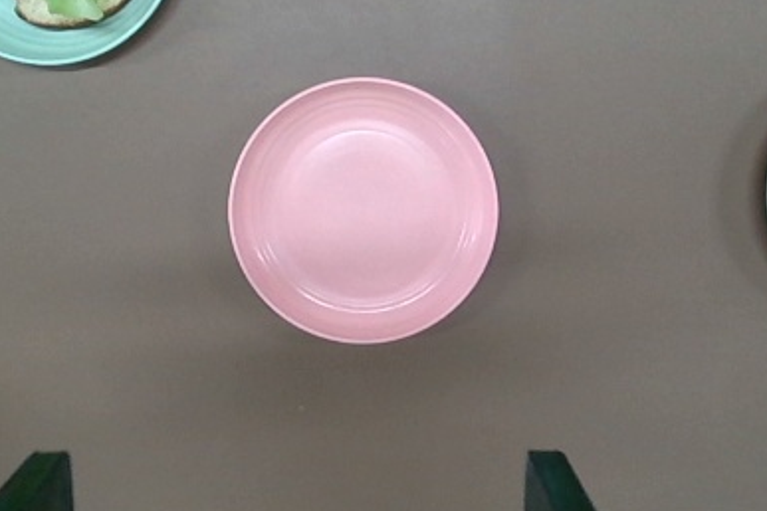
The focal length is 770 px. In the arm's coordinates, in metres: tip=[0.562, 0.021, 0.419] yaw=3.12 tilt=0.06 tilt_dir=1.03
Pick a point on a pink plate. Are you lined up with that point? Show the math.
Pink plate: at (363, 199)
Spot straight below the gripper: (352, 182)
Gap right in the picture ≈ 0.008 m
Gap up in the picture ≈ -0.013 m
Picture right, in the arm's axes = (cos(yaw), sin(yaw)) = (cos(3.12), sin(3.12)) = (-1.000, 0.022)
Picture up, in the arm's axes = (-sin(yaw), cos(yaw)) = (-0.022, -1.000)
Move = gap right × picture right + gap up × picture up = 0.008 × (-1.000, 0.022) + (-0.013) × (-0.022, -1.000) = (-0.008, 0.013) m
Target = tip + move = (0.562, 0.021) + (-0.008, 0.013) = (0.554, 0.034) m
Distance to move = √((-0.008)² + 0.013²) = 0.015 m
Lined up (within 0.02 m)? 0.015 < 0.02, so yes
